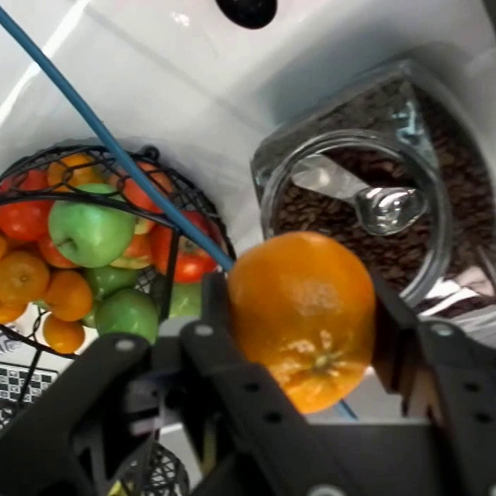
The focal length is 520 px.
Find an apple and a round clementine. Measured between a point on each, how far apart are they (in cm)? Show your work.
Apple: pixel (90, 229), depth: about 42.1 cm
Round clementine: pixel (302, 303), depth: about 14.3 cm
Offset in the image plane: about 12.0 cm
Depth offset = 42.1 - 14.3 = 27.8 cm
Total distance = sqrt(offset in the image plane^2 + depth offset^2) = sqrt(12.0^2 + 27.8^2) = 30.3 cm
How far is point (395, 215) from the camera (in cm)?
39.5
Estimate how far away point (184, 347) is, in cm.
12.0
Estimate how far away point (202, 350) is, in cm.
11.7
